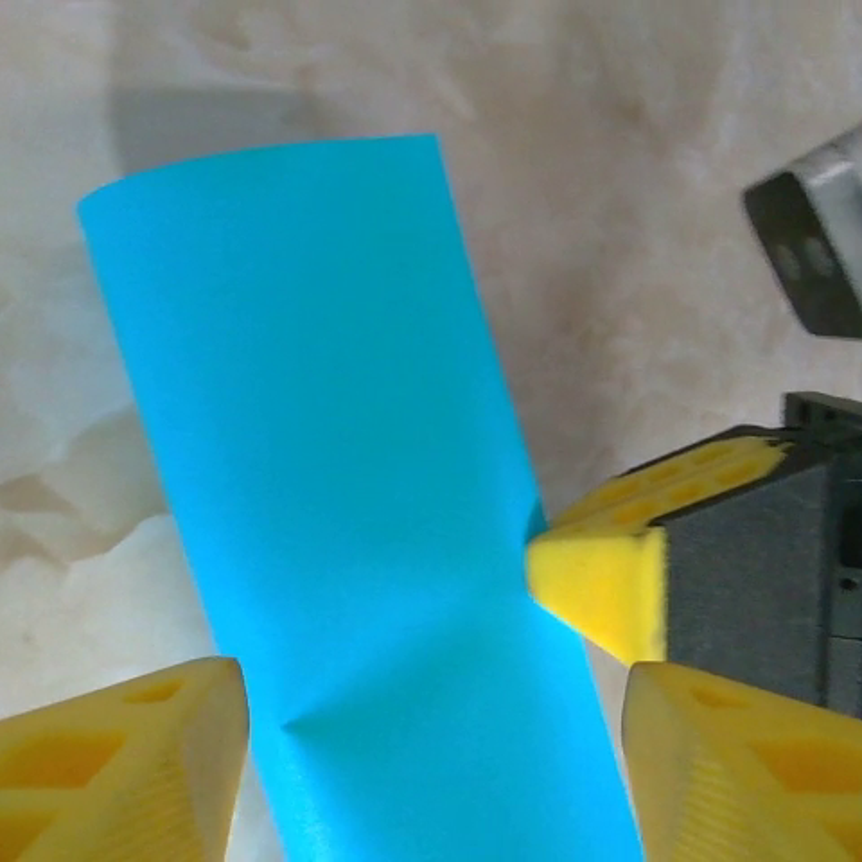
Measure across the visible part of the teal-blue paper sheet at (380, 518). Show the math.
True size ~ 8.1 cm
Edges: (195, 572), (532, 475)
Apparent size = sqrt((532 - 195)**2 + (572 - 475)**2) = 351 px
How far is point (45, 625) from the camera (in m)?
0.14
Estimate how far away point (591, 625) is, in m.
0.16
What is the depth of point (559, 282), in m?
0.23
